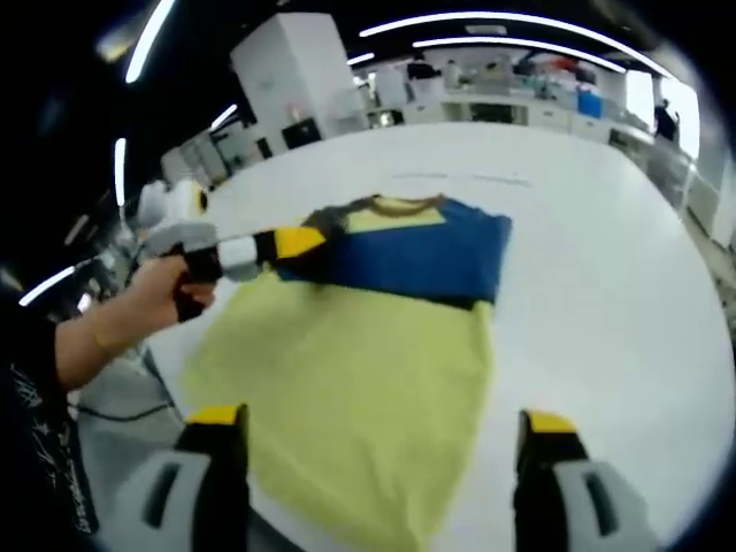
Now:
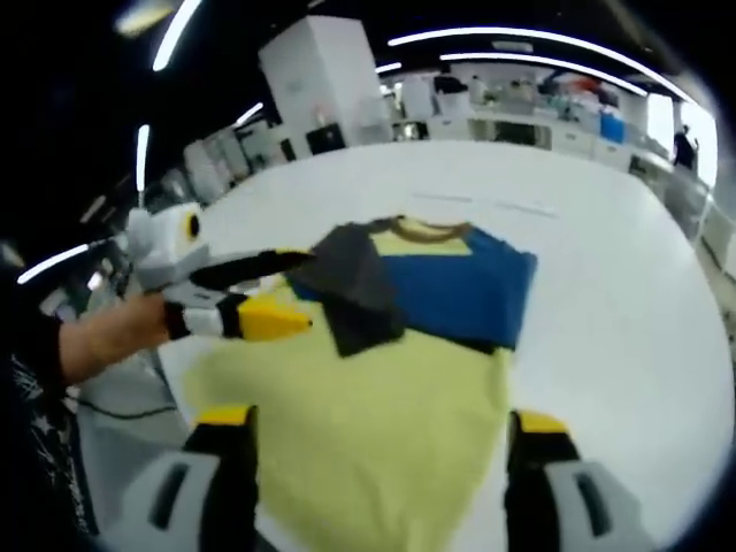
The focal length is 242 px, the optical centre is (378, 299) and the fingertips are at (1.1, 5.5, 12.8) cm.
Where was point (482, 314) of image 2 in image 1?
[459, 274]
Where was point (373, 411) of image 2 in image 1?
[363, 377]
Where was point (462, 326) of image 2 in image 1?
[441, 286]
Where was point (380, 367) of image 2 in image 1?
[367, 335]
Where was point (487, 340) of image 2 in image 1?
[464, 297]
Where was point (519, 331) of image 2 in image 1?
[497, 288]
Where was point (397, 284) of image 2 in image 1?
[376, 256]
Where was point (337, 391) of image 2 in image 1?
[328, 363]
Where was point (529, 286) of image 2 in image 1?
[505, 246]
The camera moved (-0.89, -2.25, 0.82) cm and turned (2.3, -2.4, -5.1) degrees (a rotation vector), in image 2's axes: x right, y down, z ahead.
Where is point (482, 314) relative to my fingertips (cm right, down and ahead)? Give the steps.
Match in image 1: (459, 274)
Lens distortion: too large to triangulate
Depth ≈ 22.6 cm
Right of the camera ≈ 10.4 cm
Down from the camera ≈ 1.5 cm
From the fingertips = (right, down, depth) - fingertips = (10.4, 1.5, 22.6) - (1.1, 5.5, 12.8) = (9.3, -4.0, 9.8) cm
Would the fingertips close on that exact spot? no
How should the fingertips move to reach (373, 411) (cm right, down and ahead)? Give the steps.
Match in image 1: (363, 377)
Lens distortion: too large to triangulate
Depth ≈ 19.4 cm
Right of the camera ≈ -0.5 cm
Down from the camera ≈ 9.7 cm
From the fingertips = (right, down, depth) - fingertips = (-0.5, 9.7, 19.4) - (1.1, 5.5, 12.8) = (-1.6, 4.2, 6.6) cm
Would the fingertips close on that exact spot? no
